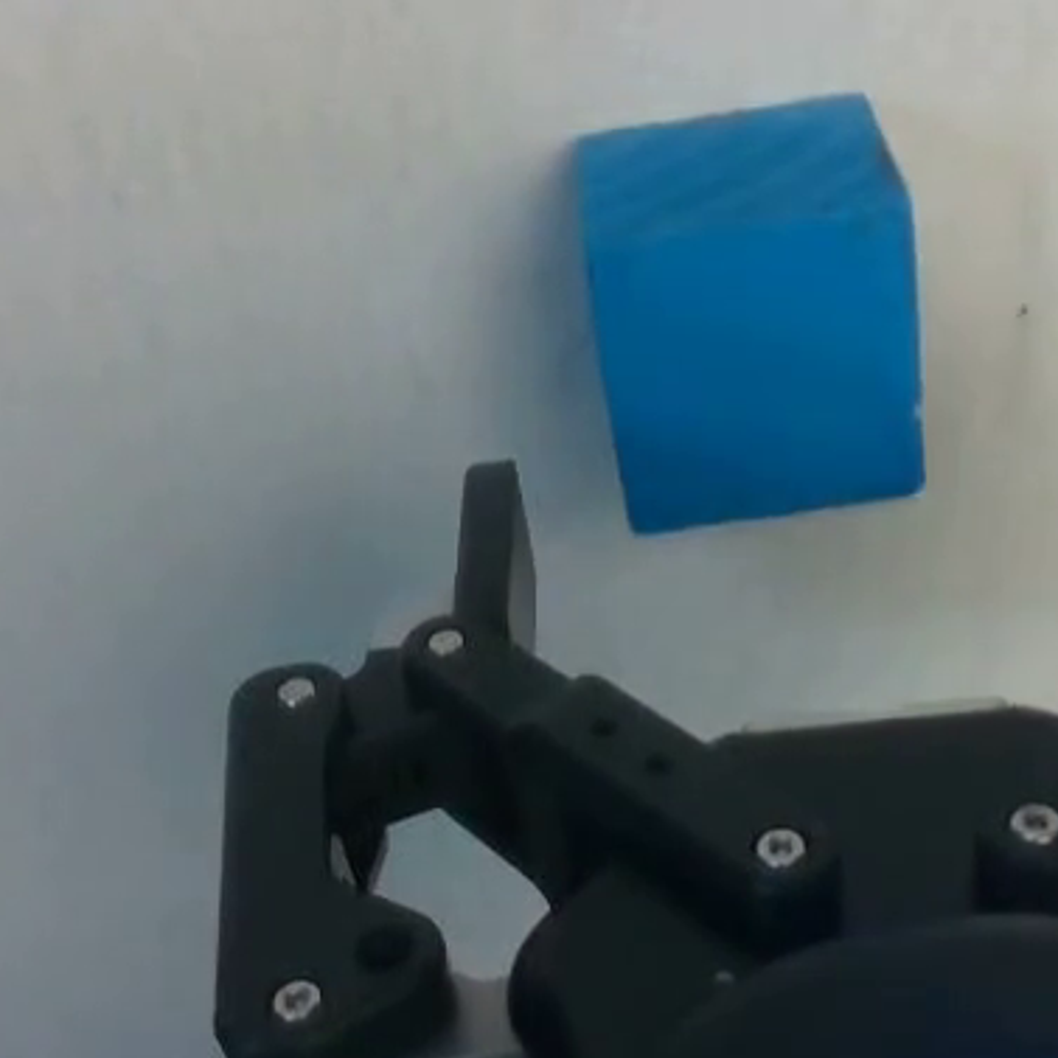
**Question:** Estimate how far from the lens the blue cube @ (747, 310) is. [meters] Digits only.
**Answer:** 0.256

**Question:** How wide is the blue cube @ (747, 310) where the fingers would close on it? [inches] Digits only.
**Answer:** 1.9

